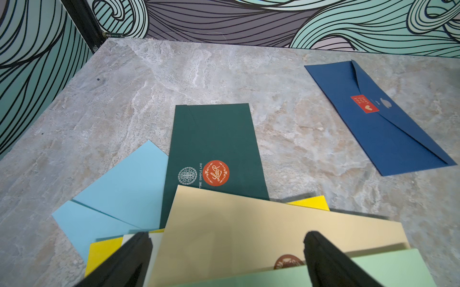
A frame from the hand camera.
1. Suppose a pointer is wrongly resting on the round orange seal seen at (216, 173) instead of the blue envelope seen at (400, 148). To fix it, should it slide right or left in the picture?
Right.
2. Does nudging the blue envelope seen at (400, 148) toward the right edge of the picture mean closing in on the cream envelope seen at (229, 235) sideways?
No.
